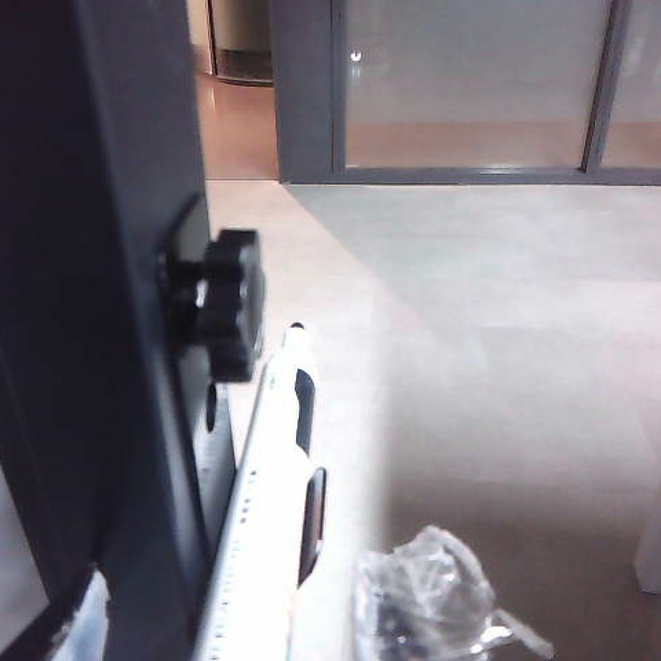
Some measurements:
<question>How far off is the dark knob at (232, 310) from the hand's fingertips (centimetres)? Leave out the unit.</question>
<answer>4.0</answer>
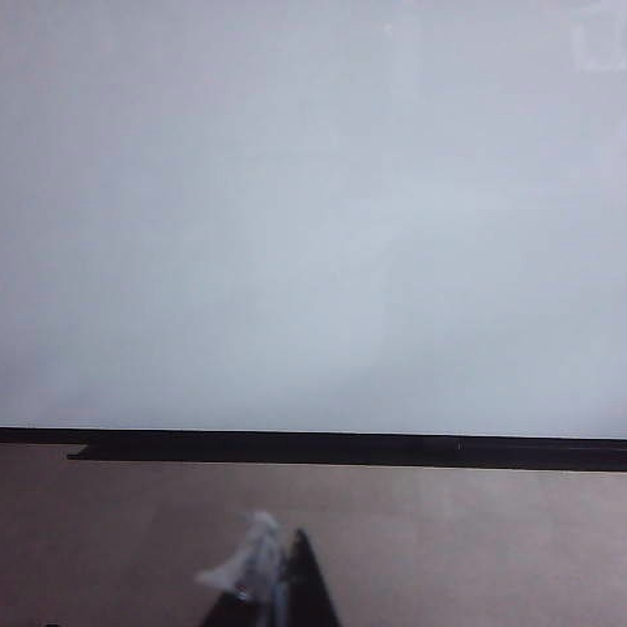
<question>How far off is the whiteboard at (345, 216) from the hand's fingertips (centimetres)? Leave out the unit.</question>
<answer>37.1</answer>
